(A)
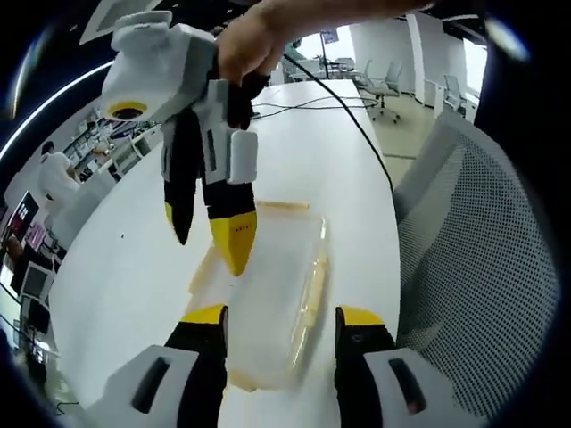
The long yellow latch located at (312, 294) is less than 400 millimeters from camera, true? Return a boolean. true
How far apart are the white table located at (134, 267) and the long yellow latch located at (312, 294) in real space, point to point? 339 millimeters
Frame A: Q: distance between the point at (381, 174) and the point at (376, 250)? 174 millimeters
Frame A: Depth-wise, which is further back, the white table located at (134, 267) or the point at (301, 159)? the point at (301, 159)
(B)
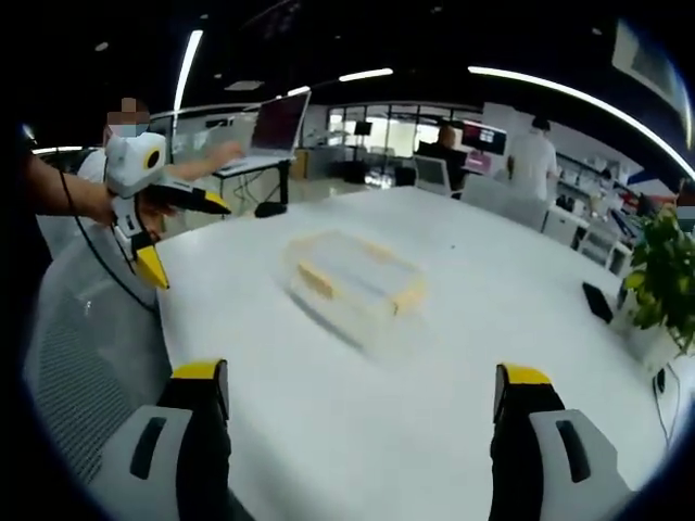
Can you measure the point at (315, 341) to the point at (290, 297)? 89 millimeters
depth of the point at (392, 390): 206 millimeters
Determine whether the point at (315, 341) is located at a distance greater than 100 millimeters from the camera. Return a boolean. true
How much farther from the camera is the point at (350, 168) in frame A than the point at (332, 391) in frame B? 147 millimeters
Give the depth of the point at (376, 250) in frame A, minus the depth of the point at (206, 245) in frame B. -214 millimeters
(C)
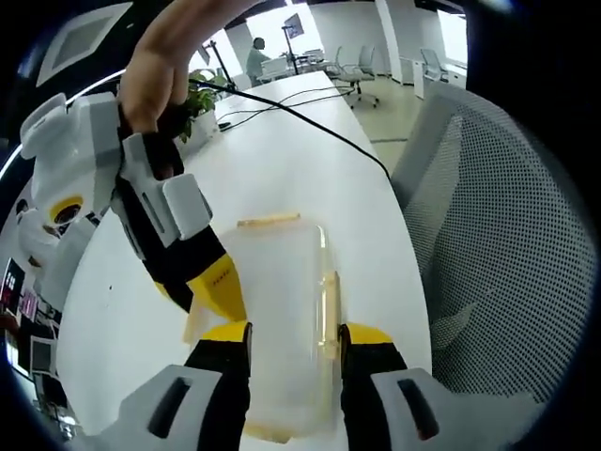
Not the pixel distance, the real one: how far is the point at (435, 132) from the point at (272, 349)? 306 millimeters
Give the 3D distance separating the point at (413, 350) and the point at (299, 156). 369 millimeters
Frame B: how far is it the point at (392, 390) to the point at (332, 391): 60 millimeters
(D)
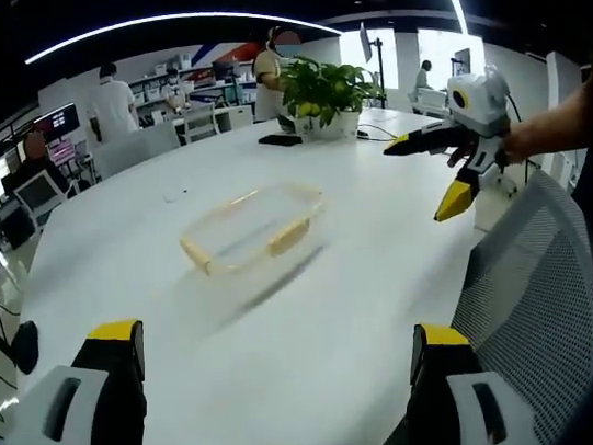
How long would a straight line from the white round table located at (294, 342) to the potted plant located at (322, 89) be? 771 millimeters
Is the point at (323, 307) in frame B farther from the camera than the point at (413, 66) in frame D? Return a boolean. false
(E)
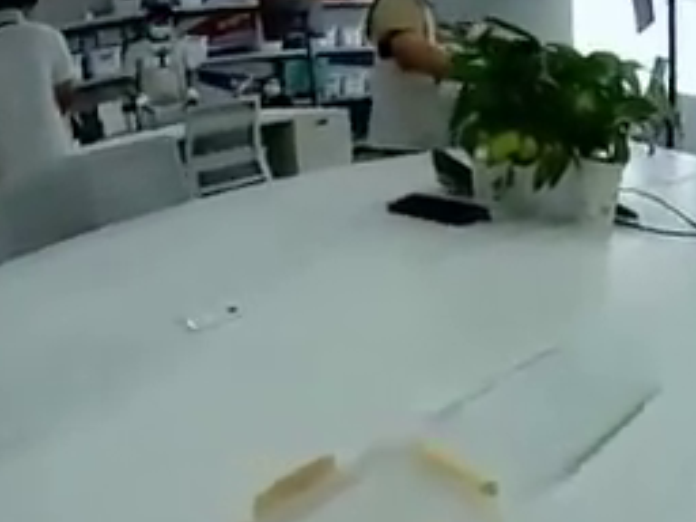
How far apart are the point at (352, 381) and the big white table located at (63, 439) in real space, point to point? 249 millimeters
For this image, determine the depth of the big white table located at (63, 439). 419 millimeters
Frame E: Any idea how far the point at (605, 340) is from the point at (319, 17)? 4821 millimeters
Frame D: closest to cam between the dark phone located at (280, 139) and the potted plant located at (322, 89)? the potted plant
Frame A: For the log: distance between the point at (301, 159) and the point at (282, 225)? 190 millimeters
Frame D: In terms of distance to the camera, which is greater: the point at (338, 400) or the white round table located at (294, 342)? the white round table located at (294, 342)
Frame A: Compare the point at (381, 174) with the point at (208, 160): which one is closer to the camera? the point at (208, 160)
